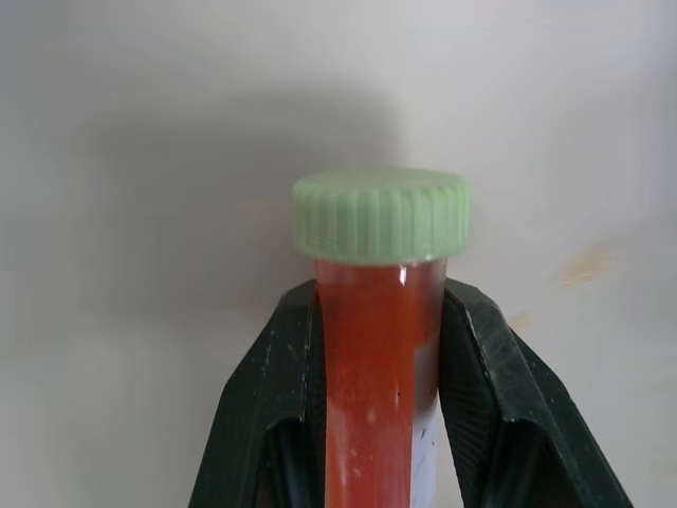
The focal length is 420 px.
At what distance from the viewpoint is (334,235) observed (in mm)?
69

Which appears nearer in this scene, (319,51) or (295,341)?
(295,341)

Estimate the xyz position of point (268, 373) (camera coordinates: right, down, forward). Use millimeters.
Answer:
(-11, 18, 65)

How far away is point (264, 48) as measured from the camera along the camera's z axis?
0.092 m

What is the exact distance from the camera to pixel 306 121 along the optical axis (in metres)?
0.096

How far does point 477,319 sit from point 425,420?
27mm

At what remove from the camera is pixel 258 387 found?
0.206 ft

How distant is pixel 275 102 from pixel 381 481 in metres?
0.085

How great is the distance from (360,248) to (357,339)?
0.018 meters

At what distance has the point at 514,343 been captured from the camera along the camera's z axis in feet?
0.223

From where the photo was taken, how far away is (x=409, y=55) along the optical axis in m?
0.095

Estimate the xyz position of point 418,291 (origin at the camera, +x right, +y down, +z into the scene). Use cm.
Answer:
(1.4, 0.6, 7.4)

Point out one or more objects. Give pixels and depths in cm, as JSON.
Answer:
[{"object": "red tube", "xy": [378, 402], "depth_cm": 7.9}]

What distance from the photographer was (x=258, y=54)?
0.092m

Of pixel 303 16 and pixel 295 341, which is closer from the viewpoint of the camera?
pixel 295 341

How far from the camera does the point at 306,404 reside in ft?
0.198

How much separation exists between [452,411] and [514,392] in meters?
0.018
